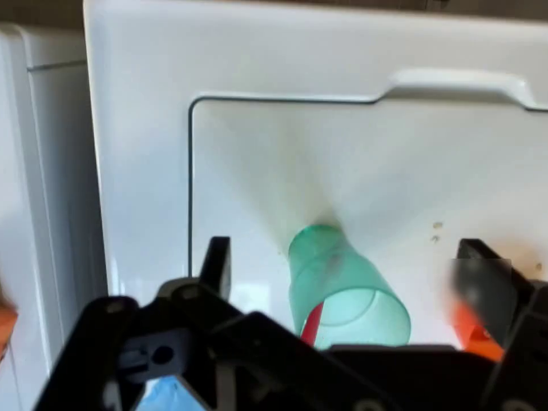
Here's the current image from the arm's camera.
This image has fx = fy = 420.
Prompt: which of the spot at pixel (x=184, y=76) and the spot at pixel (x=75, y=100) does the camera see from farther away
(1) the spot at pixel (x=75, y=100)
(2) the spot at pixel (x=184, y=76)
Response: (1)

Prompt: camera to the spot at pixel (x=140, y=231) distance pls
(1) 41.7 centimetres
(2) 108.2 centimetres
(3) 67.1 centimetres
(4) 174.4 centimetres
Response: (1)

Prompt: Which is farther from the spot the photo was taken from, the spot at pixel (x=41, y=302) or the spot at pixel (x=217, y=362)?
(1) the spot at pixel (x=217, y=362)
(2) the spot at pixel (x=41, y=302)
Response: (2)

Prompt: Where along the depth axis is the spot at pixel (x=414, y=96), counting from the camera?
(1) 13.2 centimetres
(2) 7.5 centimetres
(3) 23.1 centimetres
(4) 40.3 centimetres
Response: (4)

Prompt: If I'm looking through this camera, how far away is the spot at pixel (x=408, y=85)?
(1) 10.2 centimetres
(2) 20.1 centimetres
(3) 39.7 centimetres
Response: (3)

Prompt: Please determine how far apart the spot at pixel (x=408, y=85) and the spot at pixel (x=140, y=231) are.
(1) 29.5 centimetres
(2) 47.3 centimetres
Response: (1)

